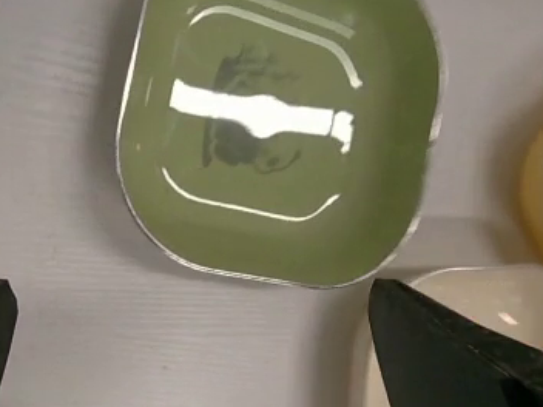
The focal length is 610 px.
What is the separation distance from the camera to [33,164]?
0.247 m

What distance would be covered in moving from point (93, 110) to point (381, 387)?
0.688 ft

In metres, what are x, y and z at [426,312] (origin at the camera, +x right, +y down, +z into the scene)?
(0.030, 0.021, 0.119)

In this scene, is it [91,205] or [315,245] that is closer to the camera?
[91,205]

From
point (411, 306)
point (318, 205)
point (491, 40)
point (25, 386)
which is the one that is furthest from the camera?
point (491, 40)

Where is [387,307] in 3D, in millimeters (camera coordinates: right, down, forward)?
(27, 24, 142)

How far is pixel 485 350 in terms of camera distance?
0.324ft

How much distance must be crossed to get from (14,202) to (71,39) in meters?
0.074

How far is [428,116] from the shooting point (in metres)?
0.295

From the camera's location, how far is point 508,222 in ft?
1.195

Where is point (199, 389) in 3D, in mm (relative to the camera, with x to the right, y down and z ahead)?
(-35, 89, 285)

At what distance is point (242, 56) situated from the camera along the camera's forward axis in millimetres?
285

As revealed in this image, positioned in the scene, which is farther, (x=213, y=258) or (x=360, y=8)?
(x=360, y=8)

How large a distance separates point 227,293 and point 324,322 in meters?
0.057

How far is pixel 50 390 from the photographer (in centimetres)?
25.4

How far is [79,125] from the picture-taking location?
255 mm

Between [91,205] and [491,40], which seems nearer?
[91,205]

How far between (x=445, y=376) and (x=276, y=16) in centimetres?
22.0

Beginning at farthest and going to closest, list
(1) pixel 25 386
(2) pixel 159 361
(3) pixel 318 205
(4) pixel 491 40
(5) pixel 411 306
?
(4) pixel 491 40
(3) pixel 318 205
(2) pixel 159 361
(1) pixel 25 386
(5) pixel 411 306

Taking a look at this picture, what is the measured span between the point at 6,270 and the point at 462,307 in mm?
244

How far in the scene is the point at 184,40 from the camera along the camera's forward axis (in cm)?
26.9

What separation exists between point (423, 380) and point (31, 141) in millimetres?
193

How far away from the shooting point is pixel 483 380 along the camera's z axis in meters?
0.093
